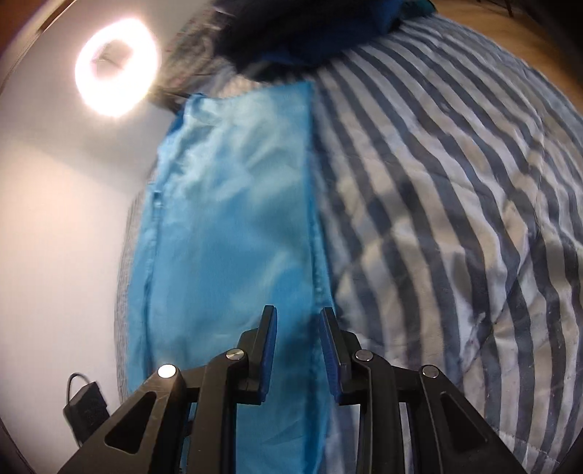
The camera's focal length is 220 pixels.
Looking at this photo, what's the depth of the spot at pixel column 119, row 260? 622 millimetres.
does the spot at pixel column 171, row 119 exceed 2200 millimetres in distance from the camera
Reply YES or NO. NO.
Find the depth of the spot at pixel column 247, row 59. 197 millimetres.
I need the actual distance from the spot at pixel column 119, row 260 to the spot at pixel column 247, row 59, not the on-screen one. 733 millimetres.
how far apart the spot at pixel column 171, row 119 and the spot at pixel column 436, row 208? 1325 millimetres.
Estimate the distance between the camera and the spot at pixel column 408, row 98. 129 millimetres.
